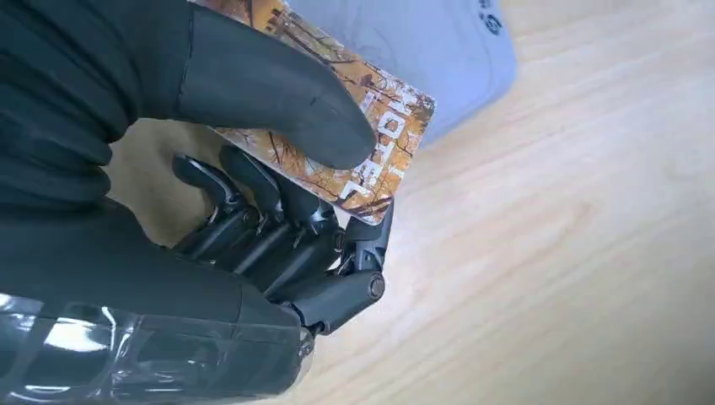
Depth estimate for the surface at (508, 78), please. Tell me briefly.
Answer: Close to 20.1 cm.
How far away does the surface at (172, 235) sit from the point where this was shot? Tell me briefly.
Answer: I'd say 17.8 cm.
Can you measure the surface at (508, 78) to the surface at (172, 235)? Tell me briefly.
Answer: About 19.5 cm, straight-line.
